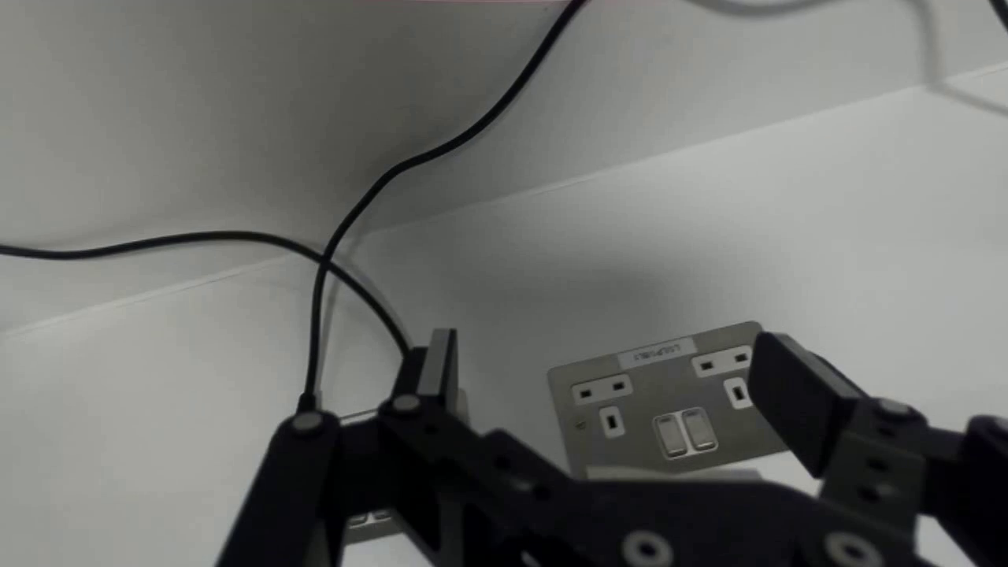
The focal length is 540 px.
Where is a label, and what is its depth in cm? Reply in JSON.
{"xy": [680, 347], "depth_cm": 36.4}
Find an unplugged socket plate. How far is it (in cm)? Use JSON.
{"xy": [659, 418], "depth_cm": 34.2}
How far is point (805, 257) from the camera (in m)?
0.381
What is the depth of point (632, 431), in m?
0.341
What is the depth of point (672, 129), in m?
0.432
